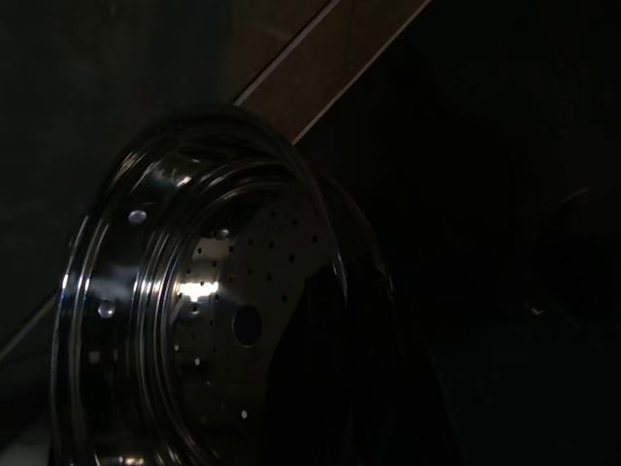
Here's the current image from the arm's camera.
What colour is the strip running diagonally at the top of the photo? Reddish brown with pale lines
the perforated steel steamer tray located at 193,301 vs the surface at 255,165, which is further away The perforated steel steamer tray located at 193,301, by depth.
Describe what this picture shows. A dimly lit view of a shiny, round metal vessel with small holes in its base, next to dark surfaces and a strip of brownish tiles.
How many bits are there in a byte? Eight
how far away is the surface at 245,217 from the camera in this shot About 19.8 centimeters from the camera.
